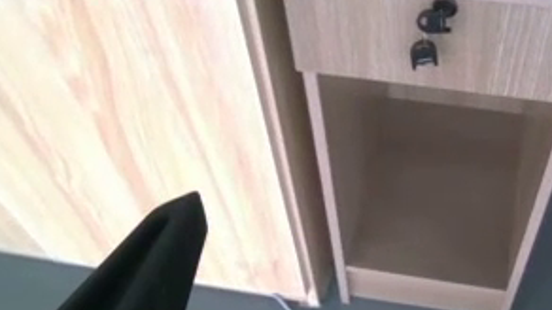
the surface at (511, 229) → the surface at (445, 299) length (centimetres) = 15.8
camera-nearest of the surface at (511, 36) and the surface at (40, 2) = surface at (511, 36)
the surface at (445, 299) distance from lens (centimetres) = 98.0
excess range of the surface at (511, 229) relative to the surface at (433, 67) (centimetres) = 36.9
